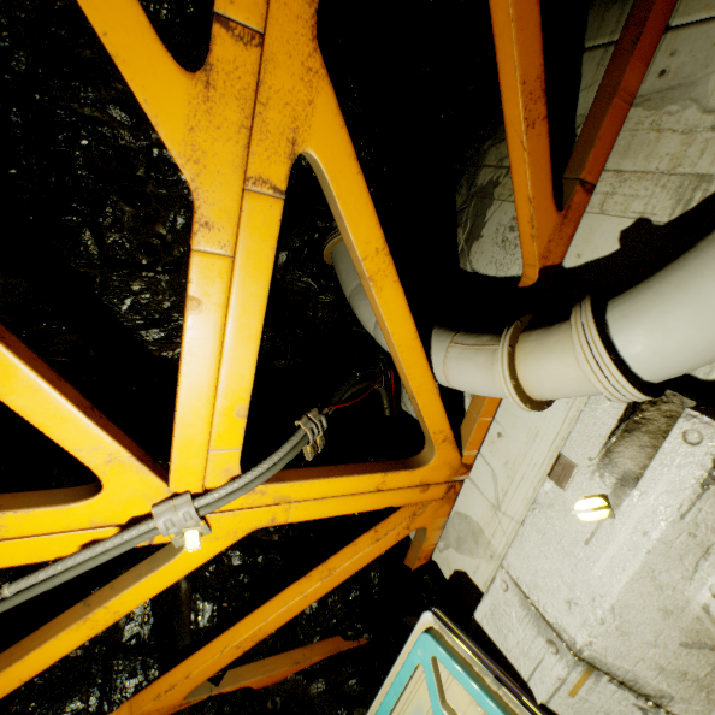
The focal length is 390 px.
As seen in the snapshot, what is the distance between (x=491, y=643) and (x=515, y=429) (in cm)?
157

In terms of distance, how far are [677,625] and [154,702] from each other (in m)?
3.82

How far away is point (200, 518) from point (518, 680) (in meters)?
2.36

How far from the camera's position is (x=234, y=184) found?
1.80 metres

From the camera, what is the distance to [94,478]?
12.4 ft

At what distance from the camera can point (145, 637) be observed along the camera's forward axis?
357 cm

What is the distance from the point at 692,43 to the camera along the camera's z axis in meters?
2.26

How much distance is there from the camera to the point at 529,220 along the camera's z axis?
2.66m

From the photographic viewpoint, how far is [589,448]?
224 centimetres

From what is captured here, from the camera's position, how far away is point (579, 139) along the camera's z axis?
105 inches

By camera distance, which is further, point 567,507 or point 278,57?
point 567,507

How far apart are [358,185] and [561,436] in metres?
2.27

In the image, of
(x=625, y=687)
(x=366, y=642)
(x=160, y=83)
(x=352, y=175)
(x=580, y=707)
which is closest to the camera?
(x=160, y=83)

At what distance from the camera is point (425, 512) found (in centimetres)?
361

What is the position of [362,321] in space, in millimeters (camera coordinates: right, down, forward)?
(51, -330, 3582)

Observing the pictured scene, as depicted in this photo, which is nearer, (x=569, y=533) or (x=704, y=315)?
(x=704, y=315)

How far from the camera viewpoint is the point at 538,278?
2.89m

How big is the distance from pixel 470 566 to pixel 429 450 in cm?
121

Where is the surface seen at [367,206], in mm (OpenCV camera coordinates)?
(56, -825, 2103)

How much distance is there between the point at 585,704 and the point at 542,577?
2.33 feet

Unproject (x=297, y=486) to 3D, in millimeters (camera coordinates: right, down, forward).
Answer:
(-431, 937, 2792)

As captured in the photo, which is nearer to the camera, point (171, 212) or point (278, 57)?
point (278, 57)

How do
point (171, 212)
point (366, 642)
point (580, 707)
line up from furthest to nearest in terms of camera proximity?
point (366, 642) > point (171, 212) > point (580, 707)
